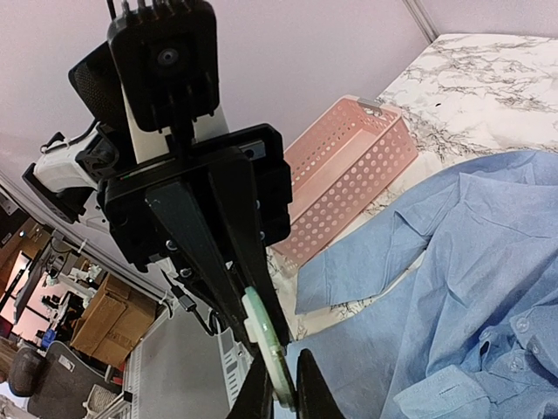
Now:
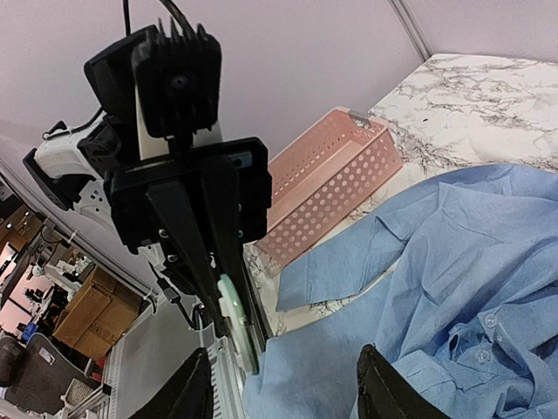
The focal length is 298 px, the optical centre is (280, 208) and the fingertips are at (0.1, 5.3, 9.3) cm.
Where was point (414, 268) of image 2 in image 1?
[438, 266]
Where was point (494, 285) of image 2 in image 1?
[524, 285]
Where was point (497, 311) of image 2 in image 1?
[529, 314]
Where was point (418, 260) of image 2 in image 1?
[443, 258]
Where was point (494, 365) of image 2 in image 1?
[528, 374]
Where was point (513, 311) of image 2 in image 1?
[546, 313]
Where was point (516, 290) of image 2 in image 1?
[547, 290]
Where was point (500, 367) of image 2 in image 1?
[535, 376]
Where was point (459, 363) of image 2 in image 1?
[492, 373]
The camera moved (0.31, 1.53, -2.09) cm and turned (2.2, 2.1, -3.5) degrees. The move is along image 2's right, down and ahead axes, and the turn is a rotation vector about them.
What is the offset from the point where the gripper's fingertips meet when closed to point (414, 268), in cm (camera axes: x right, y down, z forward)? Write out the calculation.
In image 1: (438, 266)
Lens distortion: too large to triangulate
Estimated depth ≈ 29.6 cm
Right of the camera ≈ 14.5 cm
Down from the camera ≈ 6.5 cm
Offset = (right, down, depth) − fingertips = (14.5, 6.5, 29.6) − (0.1, 5.3, 9.3) = (14.4, 1.2, 20.3) cm
Between the fingers? no
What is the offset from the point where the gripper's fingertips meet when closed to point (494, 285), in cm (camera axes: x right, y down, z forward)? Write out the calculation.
In image 1: (524, 285)
Lens distortion: too large to triangulate
Estimated depth ≈ 19.9 cm
Right of the camera ≈ 18.0 cm
Down from the camera ≈ 6.5 cm
Offset = (right, down, depth) − fingertips = (18.0, 6.5, 19.9) − (0.1, 5.3, 9.3) = (17.9, 1.2, 10.6) cm
Between the fingers? no
